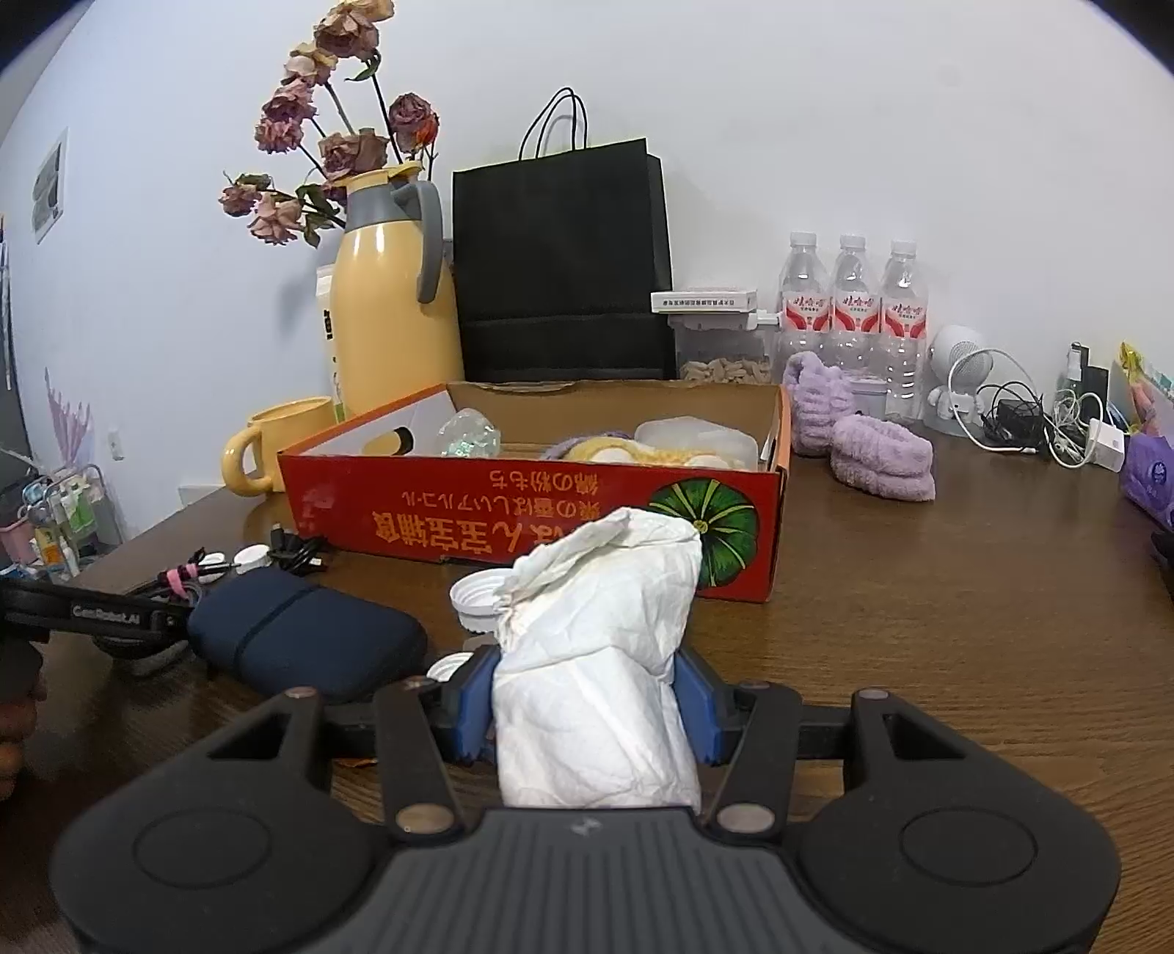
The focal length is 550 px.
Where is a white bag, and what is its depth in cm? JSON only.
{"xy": [596, 607], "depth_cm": 12.1}
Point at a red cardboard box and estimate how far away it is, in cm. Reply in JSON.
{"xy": [368, 485], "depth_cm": 31.2}
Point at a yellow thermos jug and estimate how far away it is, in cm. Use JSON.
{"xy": [393, 303], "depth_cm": 47.5}
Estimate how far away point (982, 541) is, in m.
0.30
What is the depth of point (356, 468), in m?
0.31
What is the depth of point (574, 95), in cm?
53.6
